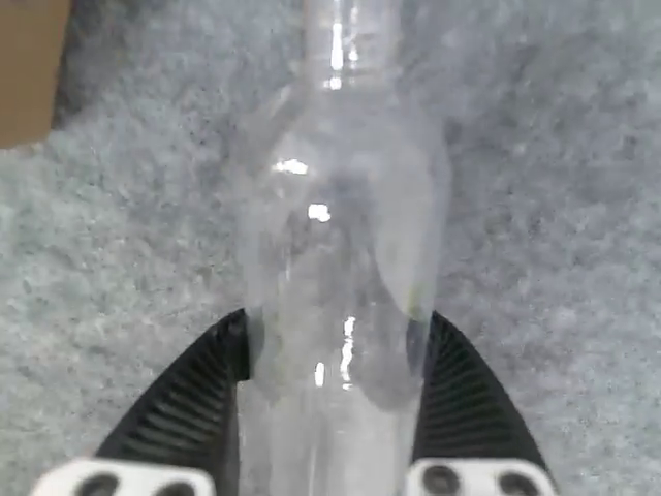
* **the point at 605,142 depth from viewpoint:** 14.4 centimetres
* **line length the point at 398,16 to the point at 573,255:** 9.4 centimetres
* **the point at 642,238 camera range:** 15.4 centimetres
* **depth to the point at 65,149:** 13.6 centimetres
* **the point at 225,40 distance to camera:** 13.0 centimetres
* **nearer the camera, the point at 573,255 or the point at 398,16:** the point at 398,16
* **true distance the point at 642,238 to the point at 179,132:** 15.1 centimetres
